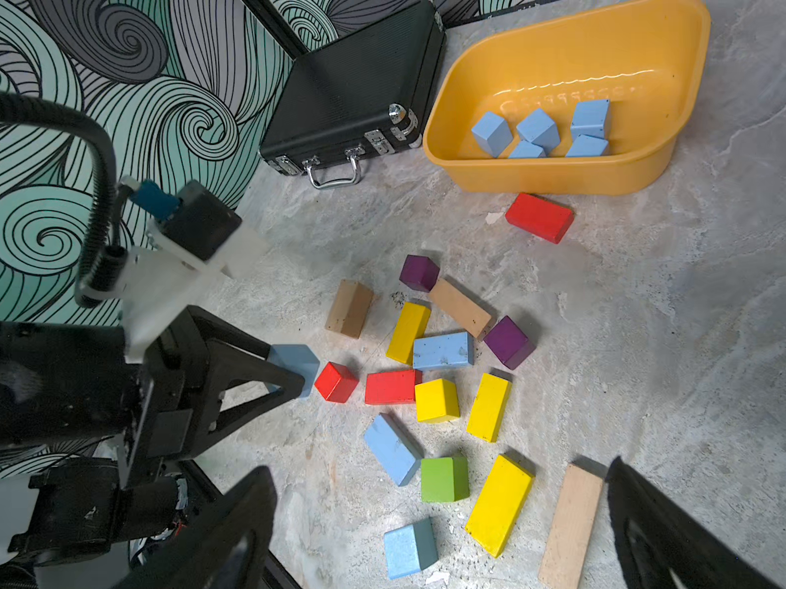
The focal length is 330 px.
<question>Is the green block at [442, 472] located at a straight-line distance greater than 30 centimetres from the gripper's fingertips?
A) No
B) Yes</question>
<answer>A</answer>
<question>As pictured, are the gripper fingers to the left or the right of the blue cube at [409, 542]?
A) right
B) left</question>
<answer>A</answer>
